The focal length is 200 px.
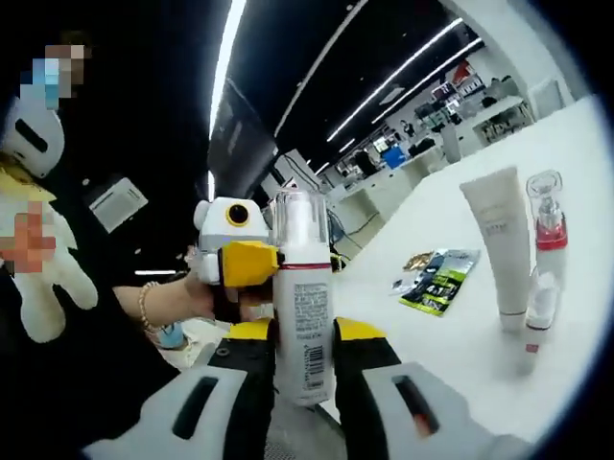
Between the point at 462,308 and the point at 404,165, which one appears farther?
the point at 404,165

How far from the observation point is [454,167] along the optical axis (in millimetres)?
817

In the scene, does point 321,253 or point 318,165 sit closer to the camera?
point 321,253

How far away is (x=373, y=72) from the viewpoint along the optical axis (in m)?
3.172

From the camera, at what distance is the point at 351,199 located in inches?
151.77

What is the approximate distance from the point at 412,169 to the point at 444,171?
1770mm

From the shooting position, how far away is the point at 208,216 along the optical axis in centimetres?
20.2

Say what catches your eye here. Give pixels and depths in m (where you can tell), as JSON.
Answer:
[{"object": "white tube", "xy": [500, 250]}, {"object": "white bench", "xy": [577, 145]}, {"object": "small white bottle", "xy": [538, 316]}, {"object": "red-collared pump bottle", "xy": [547, 226]}, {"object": "green sachet", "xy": [438, 280], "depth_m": 0.311}]

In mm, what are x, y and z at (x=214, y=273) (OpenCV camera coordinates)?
(-64, 31, 133)

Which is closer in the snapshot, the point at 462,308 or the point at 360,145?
the point at 462,308

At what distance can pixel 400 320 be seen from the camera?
30.1 cm

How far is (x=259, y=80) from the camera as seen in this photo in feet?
7.171

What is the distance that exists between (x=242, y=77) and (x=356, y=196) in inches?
115.82

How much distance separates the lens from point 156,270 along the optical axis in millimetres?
4050

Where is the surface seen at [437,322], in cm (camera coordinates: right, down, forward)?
(20.3, 13.9, 23.6)

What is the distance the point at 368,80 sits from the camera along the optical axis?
3.447m

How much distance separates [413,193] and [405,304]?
0.824 meters

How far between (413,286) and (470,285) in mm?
130
